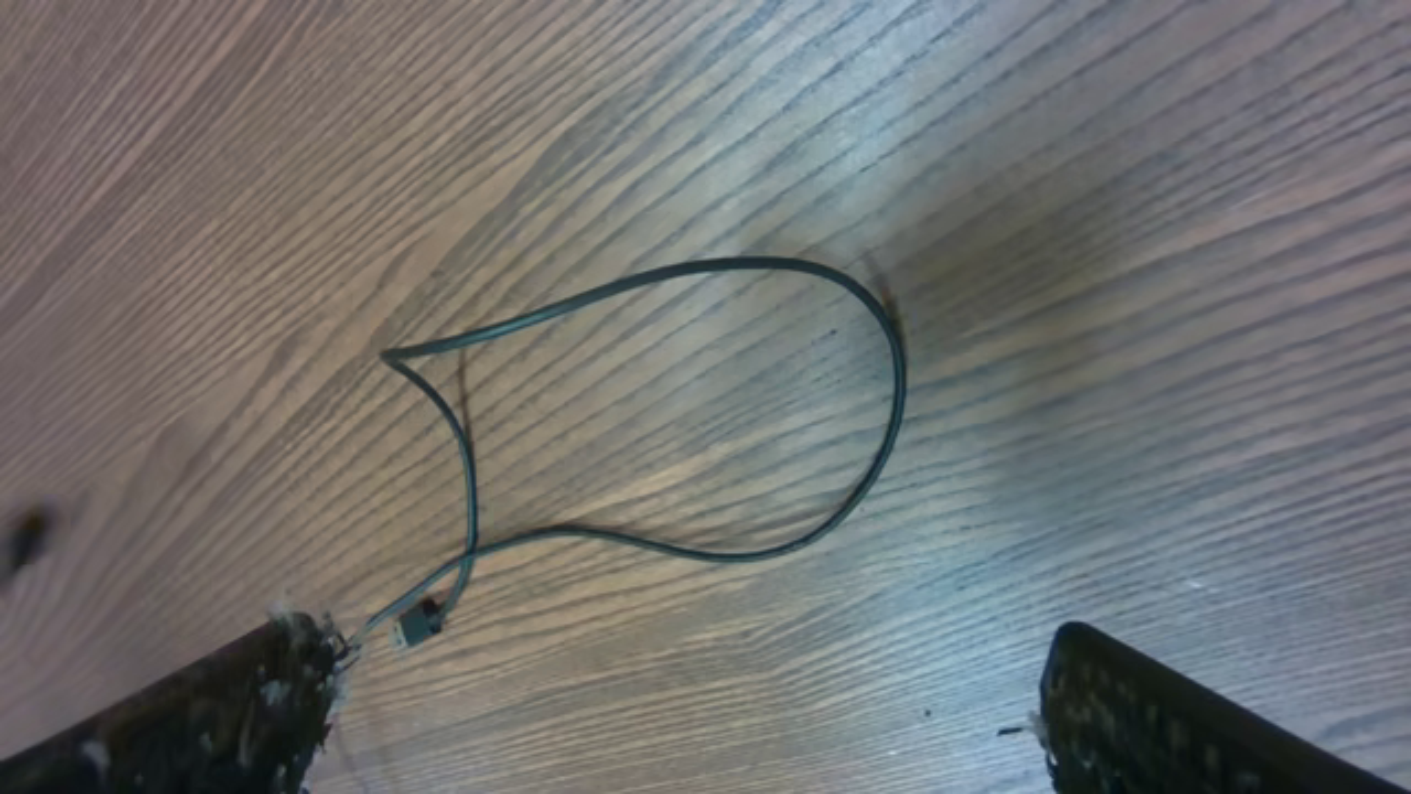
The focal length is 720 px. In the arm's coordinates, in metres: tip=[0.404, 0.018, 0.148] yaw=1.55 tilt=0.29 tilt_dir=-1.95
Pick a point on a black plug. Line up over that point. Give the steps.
Black plug: pixel (419, 625)
Where the gripper would land: (827, 353)
Offset right in the image ~ -0.176 m
Offset up in the image ~ -0.144 m
Image right, in the arm's axes = (cos(yaw), sin(yaw)) = (cos(1.55), sin(1.55)) = (0.021, 1.000)
Image up, in the arm's axes = (-sin(yaw), cos(yaw)) = (-1.000, 0.021)
Move = offset right * image right + offset up * image up = -0.176 * (0.021, 1.000) + (-0.144) * (-1.000, 0.021) = (0.140, -0.179) m
New position = tip + move = (0.404, 0.018) + (0.140, -0.179) = (0.544, -0.161) m
Length of the move = sqrt(0.140**2 + (-0.179)**2) = 0.227 m
Already lined up (within 0.02 m)? 0.227 >= 0.02, so no
